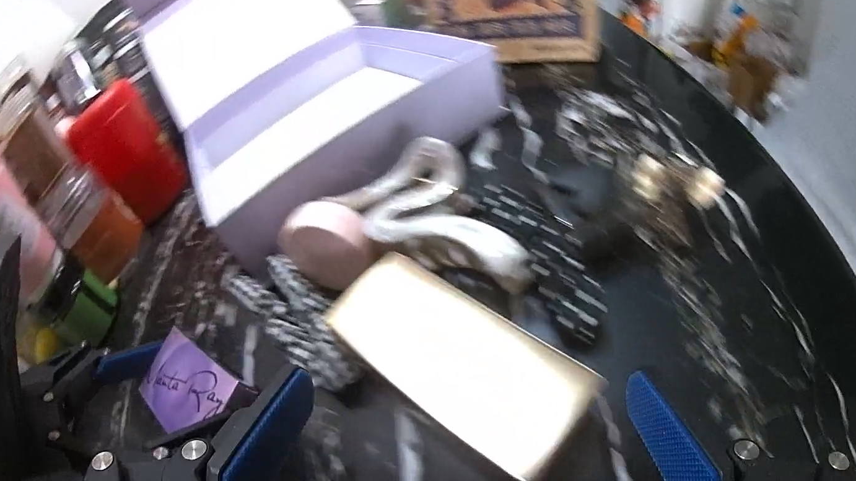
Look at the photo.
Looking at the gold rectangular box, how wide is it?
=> about 4.2 cm
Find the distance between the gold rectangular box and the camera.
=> about 11.6 cm
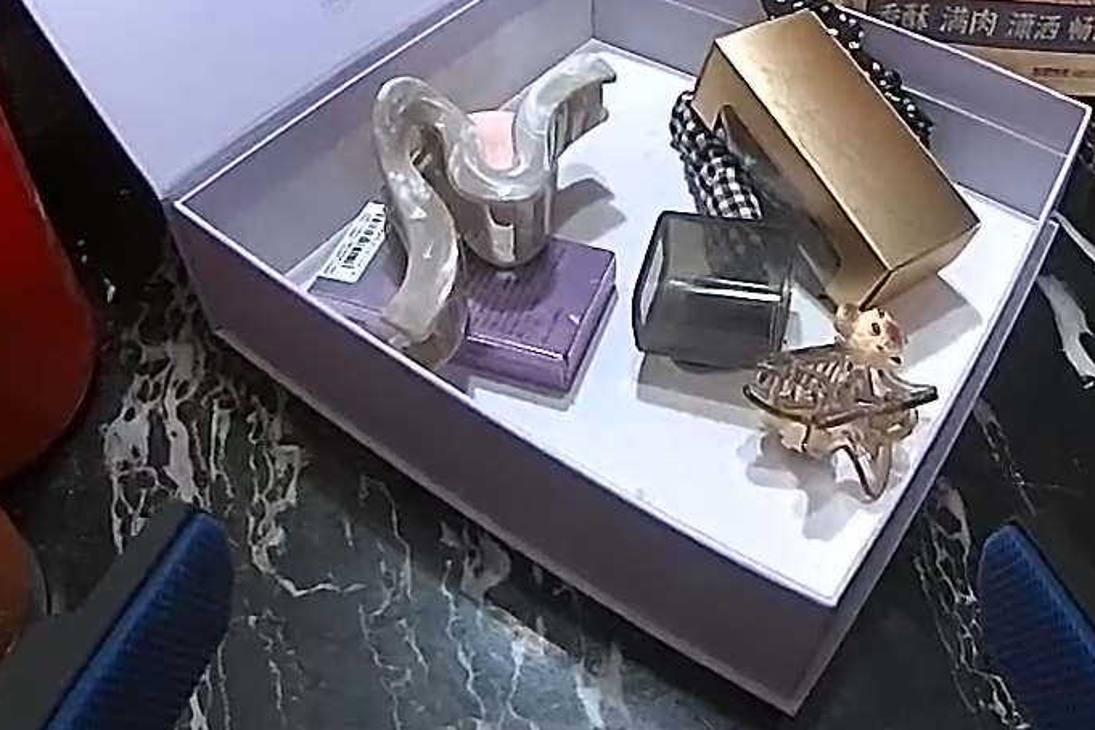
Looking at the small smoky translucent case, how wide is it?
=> about 4.5 cm
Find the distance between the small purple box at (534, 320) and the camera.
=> about 30.0 cm
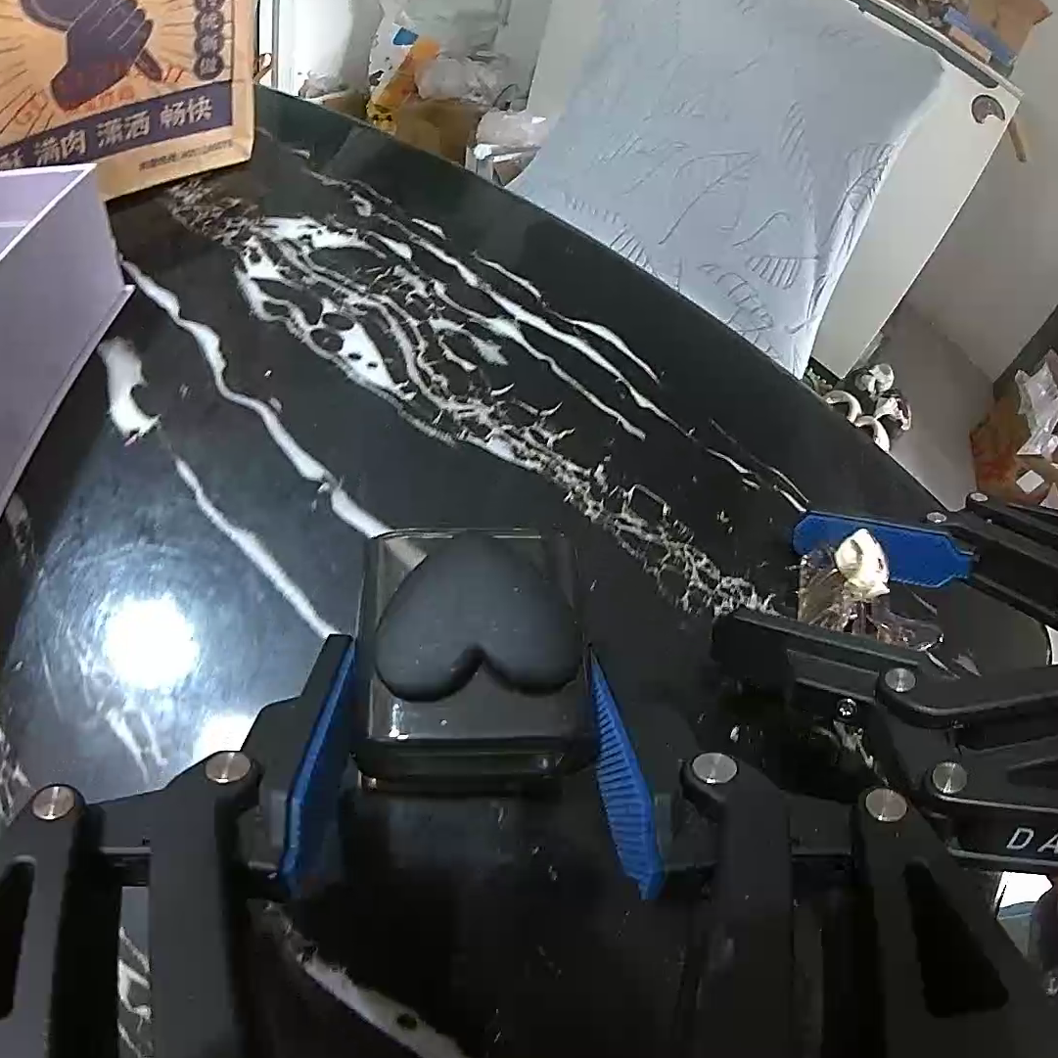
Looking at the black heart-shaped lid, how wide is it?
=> about 3.3 cm
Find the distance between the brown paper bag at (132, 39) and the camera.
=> about 17.6 cm
